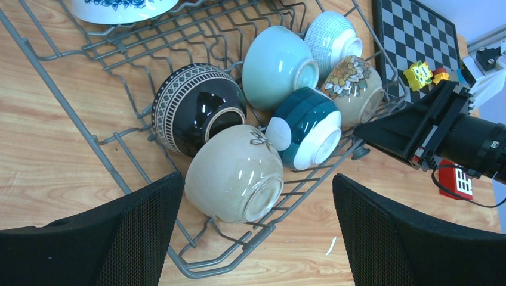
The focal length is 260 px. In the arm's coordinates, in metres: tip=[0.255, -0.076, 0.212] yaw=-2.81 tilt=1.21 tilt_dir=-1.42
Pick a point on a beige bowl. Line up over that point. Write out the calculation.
Beige bowl: pixel (234, 183)
Going straight down, the gripper lands at: (203, 195)
Offset right in the image: about 0.023 m
Offset up in the image: about 0.011 m
Image right, in the arm's axes = (cos(yaw), sin(yaw)) = (cos(-2.81), sin(-2.81)) = (-0.946, -0.326)
Image up, in the arm's axes = (-sin(yaw), cos(yaw)) = (0.326, -0.946)
Move = offset right * image right + offset up * image up = 0.023 * (-0.946, -0.326) + 0.011 * (0.326, -0.946) = (-0.018, -0.018) m
Goal = tip + move = (0.255, -0.076) + (-0.018, -0.018) = (0.237, -0.094) m
Distance to move = sqrt((-0.018)^2 + (-0.018)^2) = 0.025 m
Lined up before the move (within 0.02 m)? 0.025 >= 0.02, so no
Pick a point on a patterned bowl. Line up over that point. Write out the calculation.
Patterned bowl: pixel (199, 104)
Going straight down, the gripper lands at: (203, 195)
Offset right in the image: about -0.016 m
Offset up in the image: about 0.085 m
Image right, in the arm's axes = (cos(yaw), sin(yaw)) = (cos(-2.81), sin(-2.81)) = (-0.946, -0.326)
Image up, in the arm's axes = (-sin(yaw), cos(yaw)) = (0.326, -0.946)
Move = offset right * image right + offset up * image up = -0.016 * (-0.946, -0.326) + 0.085 * (0.326, -0.946) = (0.043, -0.075) m
Goal = tip + move = (0.255, -0.076) + (0.043, -0.075) = (0.298, -0.151) m
Distance to move = sqrt(0.043^2 + (-0.075)^2) = 0.086 m
Lined up before the move (within 0.02 m)? 0.086 >= 0.02, so no
